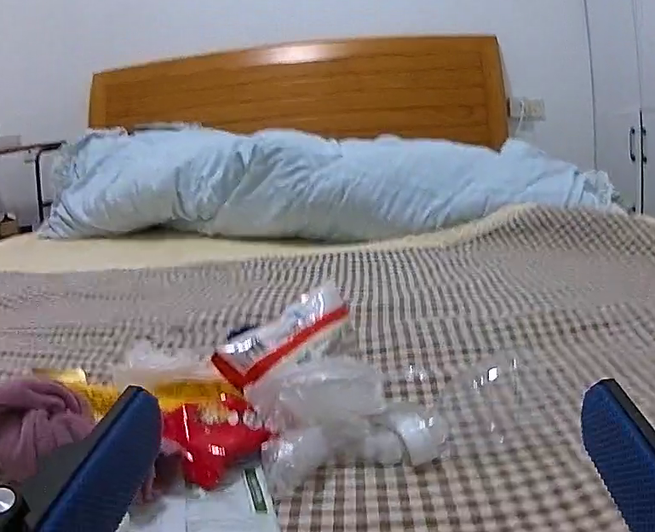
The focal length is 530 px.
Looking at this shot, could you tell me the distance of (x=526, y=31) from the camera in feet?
6.545

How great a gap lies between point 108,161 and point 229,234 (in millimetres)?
531

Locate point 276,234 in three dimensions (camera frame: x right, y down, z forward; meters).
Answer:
(-0.107, -0.066, 1.095)

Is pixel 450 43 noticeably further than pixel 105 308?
Yes

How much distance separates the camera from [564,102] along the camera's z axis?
2.055m

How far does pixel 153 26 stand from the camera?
6.782 ft

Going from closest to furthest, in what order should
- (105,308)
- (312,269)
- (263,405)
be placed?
(263,405) < (105,308) < (312,269)

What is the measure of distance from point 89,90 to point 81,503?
2.448 meters

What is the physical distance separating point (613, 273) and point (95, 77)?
220.7 cm

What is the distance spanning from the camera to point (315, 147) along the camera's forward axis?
109.3cm

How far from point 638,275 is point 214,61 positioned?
1.893 m

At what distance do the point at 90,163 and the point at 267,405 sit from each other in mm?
1349

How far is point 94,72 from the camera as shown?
6.944 ft

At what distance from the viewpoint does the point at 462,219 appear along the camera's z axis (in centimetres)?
95.6

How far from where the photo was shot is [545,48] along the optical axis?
2.006 metres

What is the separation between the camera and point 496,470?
1.000ft

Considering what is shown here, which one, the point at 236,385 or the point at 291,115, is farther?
the point at 291,115

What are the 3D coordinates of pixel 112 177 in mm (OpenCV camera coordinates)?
(-590, -233, 1339)

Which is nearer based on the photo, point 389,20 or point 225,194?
point 225,194

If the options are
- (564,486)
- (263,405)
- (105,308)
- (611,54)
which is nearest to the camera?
(564,486)

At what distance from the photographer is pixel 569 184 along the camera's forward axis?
940 mm

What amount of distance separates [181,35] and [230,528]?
87.26 inches

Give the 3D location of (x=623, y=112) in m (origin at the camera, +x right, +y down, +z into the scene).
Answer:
(1.165, -0.599, 1.776)
